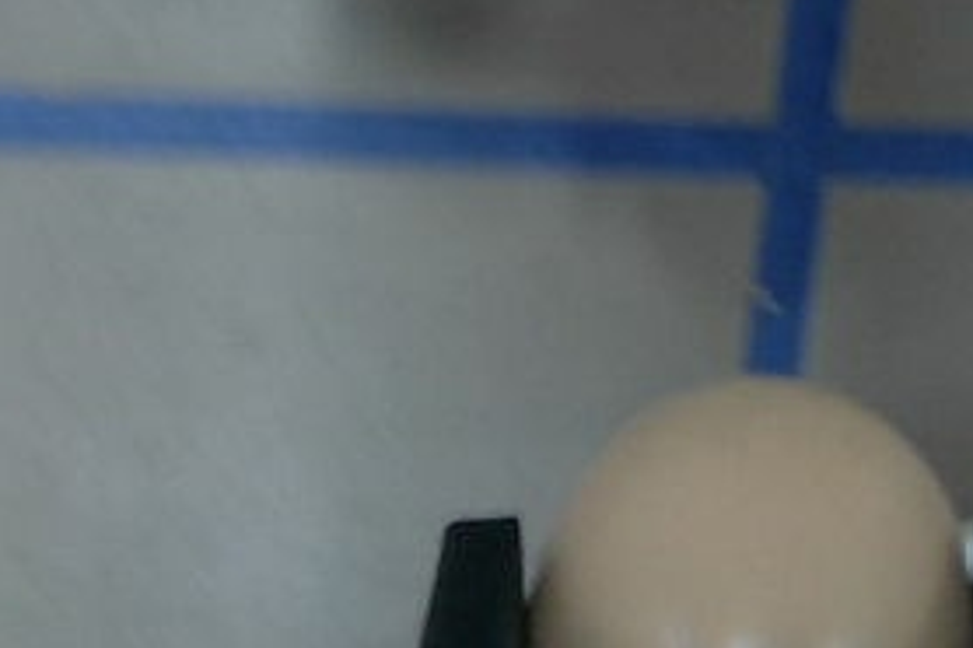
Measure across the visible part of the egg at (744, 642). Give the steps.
Real span ≈ 3.7 cm
Edges: (533, 642), (967, 642)
Apparent span = 967 - 533 = 434 px
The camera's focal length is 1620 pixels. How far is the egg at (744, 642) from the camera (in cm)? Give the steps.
Depth = focal length * real span / apparent span = 1620 * 3.7 / 434 = 13.8 cm
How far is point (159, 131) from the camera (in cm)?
24.7
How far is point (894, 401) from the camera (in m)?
0.266
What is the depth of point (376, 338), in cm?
25.8
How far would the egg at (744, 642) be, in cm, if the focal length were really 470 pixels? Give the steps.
Depth = focal length * real span / apparent span = 470 * 3.7 / 434 = 4.0 cm
